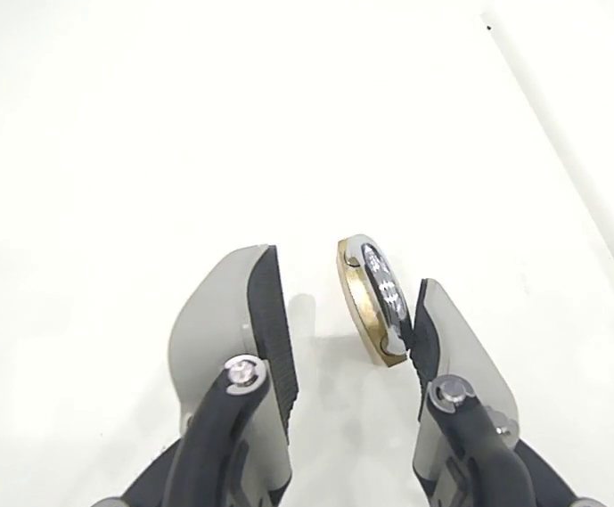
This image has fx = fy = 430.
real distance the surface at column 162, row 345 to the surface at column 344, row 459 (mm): 81
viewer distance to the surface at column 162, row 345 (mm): 165
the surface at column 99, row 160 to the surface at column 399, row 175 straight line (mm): 120
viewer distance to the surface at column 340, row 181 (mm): 175
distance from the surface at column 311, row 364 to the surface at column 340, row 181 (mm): 74
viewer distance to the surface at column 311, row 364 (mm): 161
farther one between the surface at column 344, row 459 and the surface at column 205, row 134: surface at column 205, row 134
